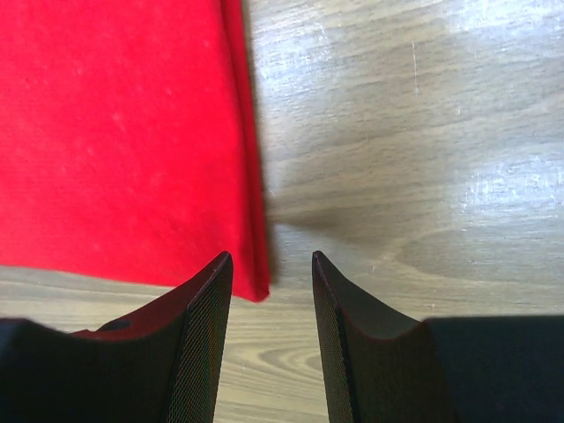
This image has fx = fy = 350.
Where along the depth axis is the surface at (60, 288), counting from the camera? about 9.7 inches
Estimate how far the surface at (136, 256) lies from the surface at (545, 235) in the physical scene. about 7.6 inches
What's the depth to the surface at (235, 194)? about 6.2 inches
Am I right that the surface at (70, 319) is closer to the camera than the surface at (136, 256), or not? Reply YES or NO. NO
